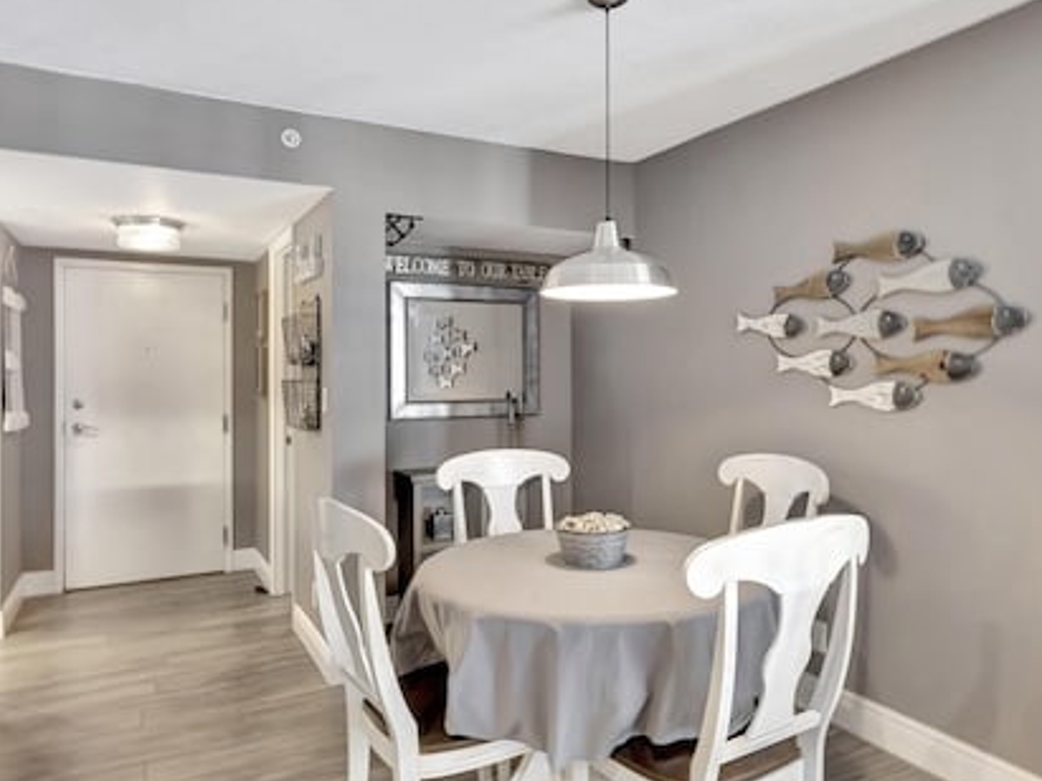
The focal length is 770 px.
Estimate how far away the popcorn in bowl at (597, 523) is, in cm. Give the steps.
Opposite edges: (555, 524), (631, 524)
True size ≈ 23.2 cm
Size in the image = 631 − 555 = 76 px
Distance = focal length × true size / size in the image = 770 × 23.2 / 76 = 235.1 cm
